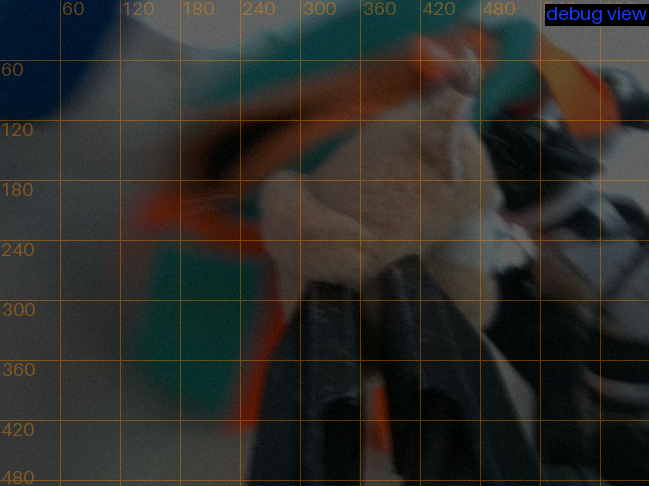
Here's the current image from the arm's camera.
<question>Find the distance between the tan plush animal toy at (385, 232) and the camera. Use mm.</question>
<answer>80 mm</answer>
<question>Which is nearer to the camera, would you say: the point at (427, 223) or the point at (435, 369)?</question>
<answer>The point at (435, 369)</answer>
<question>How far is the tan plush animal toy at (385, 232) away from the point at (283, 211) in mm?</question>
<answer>22 mm</answer>
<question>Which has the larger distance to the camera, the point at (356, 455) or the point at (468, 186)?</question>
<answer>The point at (468, 186)</answer>
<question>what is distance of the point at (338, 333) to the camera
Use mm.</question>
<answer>66 mm</answer>
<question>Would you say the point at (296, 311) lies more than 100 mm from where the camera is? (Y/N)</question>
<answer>N</answer>
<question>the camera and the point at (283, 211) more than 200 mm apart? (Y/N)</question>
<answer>N</answer>
